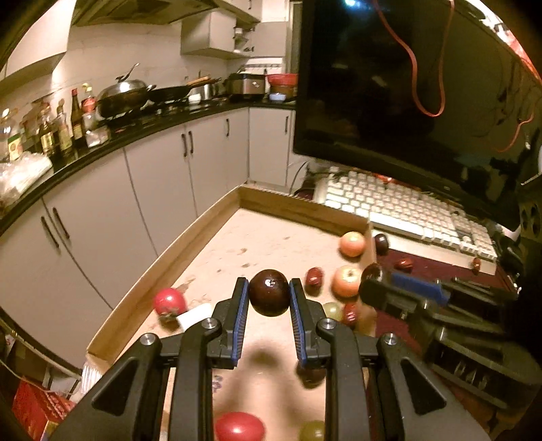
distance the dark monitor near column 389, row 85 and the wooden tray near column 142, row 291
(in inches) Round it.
About 18 in, straight-line.

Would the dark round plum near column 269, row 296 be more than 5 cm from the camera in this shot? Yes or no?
Yes

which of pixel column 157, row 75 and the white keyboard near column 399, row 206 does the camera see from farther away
The more distant is pixel column 157, row 75.

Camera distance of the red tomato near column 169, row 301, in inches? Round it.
About 6 in.

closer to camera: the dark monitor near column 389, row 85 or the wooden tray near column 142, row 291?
the wooden tray

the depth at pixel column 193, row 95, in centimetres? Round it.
The camera is 122 cm from pixel column 193, row 95.

